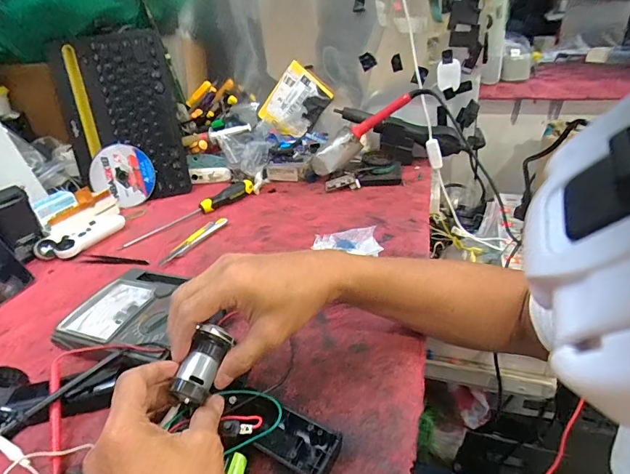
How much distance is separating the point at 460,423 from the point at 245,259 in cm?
69.7

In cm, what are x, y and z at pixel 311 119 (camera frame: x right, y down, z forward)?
(-0.8, -23.9, 83.3)

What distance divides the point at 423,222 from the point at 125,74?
0.568 meters

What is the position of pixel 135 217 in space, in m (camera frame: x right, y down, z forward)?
(-0.317, -0.034, 0.720)

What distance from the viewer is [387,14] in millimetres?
732

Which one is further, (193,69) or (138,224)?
(193,69)

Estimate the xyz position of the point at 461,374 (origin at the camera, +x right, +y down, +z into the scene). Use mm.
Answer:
(213, 201, 596)

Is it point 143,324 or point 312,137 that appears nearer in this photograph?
point 143,324

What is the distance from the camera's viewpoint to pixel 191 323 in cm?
29.3

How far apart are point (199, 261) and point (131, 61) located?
1.303 feet

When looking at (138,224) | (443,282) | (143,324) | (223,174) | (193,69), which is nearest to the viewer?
(443,282)

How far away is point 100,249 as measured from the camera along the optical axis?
0.633m

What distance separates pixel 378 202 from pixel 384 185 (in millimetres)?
61

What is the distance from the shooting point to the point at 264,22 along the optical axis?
89.9 centimetres

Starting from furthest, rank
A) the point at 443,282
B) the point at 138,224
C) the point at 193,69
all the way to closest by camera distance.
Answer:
1. the point at 193,69
2. the point at 138,224
3. the point at 443,282

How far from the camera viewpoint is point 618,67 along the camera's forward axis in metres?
0.920

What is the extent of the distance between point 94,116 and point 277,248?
1.427 ft

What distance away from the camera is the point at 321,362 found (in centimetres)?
39.0

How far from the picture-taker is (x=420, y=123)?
78.1cm

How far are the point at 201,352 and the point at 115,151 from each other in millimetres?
576

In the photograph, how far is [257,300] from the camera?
0.974 feet

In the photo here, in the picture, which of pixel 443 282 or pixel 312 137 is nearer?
pixel 443 282

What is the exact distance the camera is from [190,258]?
58.2cm
